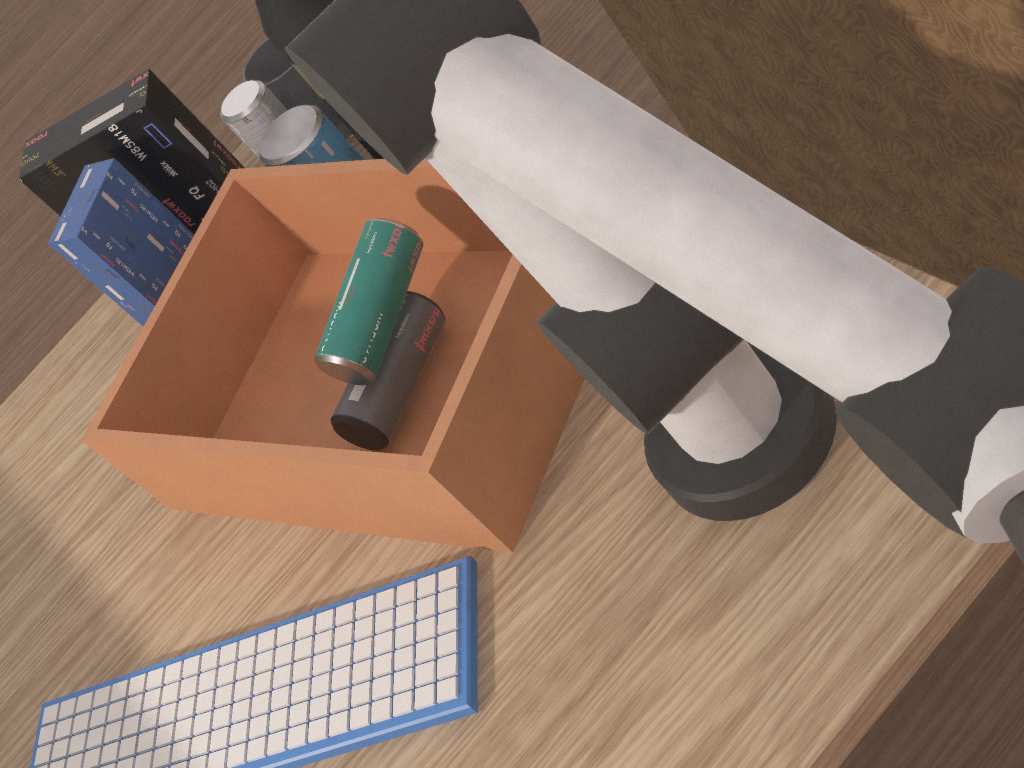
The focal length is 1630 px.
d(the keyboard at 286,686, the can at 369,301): 0.31 meters
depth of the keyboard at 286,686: 1.26 meters
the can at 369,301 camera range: 1.33 meters
